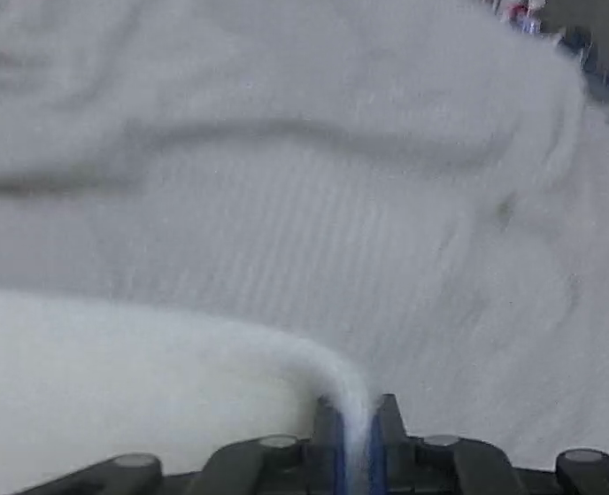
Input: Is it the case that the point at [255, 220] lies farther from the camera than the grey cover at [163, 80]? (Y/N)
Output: N.
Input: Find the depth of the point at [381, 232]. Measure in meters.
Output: 0.283
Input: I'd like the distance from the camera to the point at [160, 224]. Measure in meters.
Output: 0.246
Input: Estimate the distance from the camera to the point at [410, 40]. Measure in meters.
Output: 0.492
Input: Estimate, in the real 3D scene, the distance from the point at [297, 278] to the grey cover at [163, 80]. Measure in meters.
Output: 0.148
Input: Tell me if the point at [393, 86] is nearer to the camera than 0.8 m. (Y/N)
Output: Y.
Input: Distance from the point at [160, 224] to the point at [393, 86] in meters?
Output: 0.221
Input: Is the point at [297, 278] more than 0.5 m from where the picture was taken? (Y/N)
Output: N.
